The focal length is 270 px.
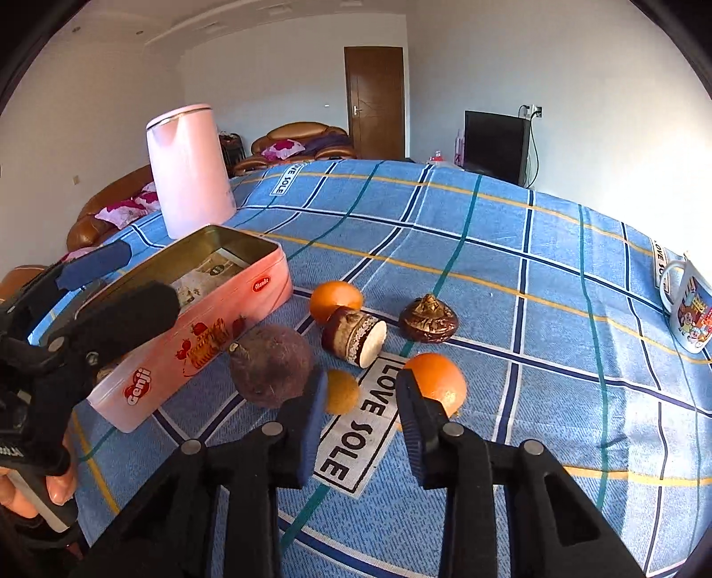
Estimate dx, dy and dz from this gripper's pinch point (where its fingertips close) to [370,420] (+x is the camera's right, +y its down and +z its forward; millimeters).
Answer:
(6, 29, 18)

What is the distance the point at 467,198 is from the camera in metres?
0.32

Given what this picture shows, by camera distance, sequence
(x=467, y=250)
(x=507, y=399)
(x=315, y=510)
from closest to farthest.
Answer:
(x=315, y=510) → (x=507, y=399) → (x=467, y=250)

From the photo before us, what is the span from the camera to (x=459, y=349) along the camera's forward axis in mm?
184

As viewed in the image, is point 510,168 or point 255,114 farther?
point 255,114

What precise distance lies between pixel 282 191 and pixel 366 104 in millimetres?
4137

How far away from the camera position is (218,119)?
3.09 metres

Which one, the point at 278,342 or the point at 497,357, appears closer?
the point at 278,342

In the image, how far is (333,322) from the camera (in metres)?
0.17

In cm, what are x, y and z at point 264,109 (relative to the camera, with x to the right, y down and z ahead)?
(-143.4, -297.6, 314.8)

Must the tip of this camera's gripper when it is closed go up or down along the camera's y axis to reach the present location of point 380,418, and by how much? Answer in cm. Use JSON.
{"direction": "down", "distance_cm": 2.8}

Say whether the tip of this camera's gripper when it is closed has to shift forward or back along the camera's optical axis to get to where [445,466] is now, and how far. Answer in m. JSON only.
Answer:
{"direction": "back", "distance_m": 0.064}

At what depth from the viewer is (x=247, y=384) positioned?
0.13 m

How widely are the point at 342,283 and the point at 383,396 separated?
3.41 inches

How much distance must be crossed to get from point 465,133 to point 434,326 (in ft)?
7.05

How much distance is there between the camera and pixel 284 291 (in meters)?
0.23

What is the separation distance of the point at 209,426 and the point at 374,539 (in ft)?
0.39

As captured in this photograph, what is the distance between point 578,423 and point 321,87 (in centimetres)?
451.9

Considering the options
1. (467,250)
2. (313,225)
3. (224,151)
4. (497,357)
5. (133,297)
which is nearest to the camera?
(133,297)

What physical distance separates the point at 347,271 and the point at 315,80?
434.8 cm

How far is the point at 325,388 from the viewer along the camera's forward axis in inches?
4.28

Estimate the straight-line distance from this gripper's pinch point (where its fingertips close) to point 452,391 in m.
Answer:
0.05

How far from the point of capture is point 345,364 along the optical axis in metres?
0.18

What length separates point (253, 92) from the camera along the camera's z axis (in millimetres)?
2942

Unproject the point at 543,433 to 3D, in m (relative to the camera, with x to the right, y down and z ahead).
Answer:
(0.111, 0.077, 0.124)

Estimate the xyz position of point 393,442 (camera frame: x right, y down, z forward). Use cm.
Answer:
(1.9, 7.4, 13.5)

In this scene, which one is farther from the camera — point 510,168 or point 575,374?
point 510,168
